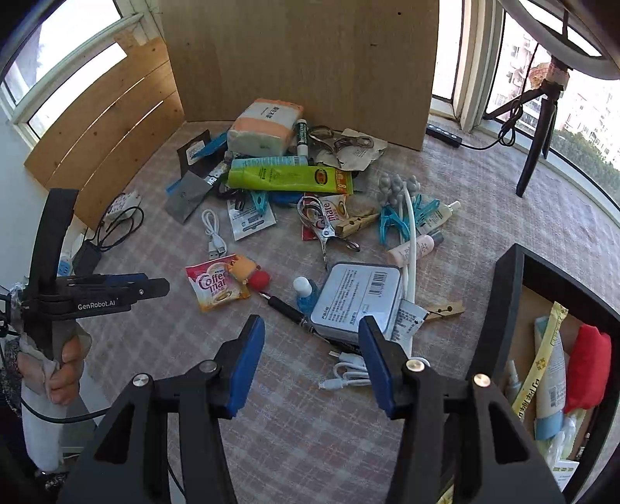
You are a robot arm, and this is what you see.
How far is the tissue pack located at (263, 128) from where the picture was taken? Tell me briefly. Approximately 27.7 cm.
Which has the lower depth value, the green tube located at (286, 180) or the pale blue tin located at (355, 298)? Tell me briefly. the pale blue tin
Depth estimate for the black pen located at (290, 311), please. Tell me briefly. Roughly 22.2 cm.
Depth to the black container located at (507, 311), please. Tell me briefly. Maybe 15.1 cm.
